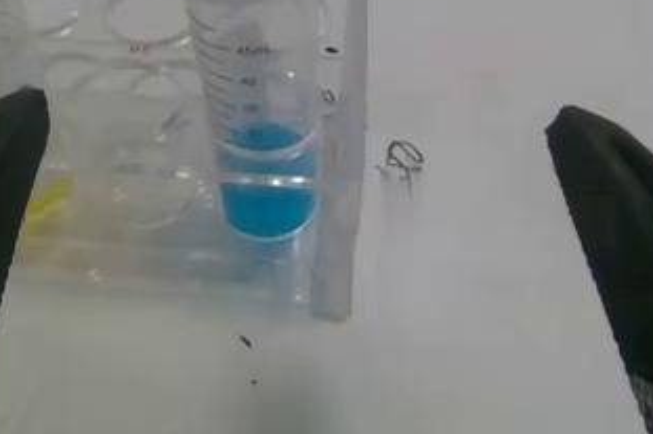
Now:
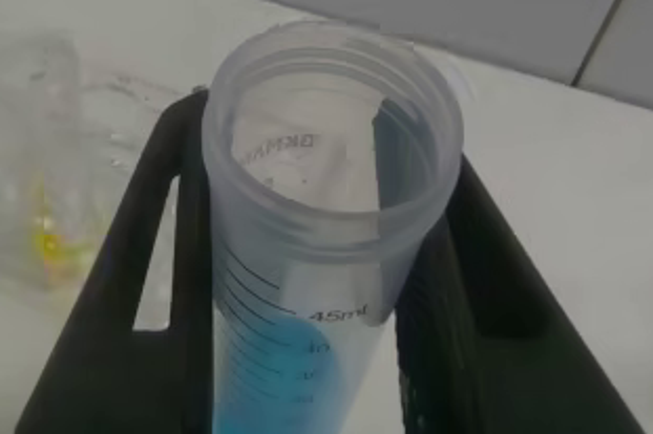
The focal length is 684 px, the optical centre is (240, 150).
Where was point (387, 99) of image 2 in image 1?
moved
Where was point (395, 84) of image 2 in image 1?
moved
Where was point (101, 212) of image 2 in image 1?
[76, 130]
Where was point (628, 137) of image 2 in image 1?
out of view
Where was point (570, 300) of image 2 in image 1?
[629, 107]
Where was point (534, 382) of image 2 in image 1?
on the gripper
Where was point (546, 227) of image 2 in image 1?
[574, 39]
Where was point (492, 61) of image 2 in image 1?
out of view
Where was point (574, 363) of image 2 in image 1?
on the gripper
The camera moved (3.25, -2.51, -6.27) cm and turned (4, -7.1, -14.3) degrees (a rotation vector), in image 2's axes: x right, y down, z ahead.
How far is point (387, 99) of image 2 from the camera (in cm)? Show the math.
In image 1: it moved, so can't triangulate
Estimated depth: about 11.3 cm
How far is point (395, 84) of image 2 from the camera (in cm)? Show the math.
In image 1: it moved, so can't triangulate
Estimated depth: about 11.1 cm
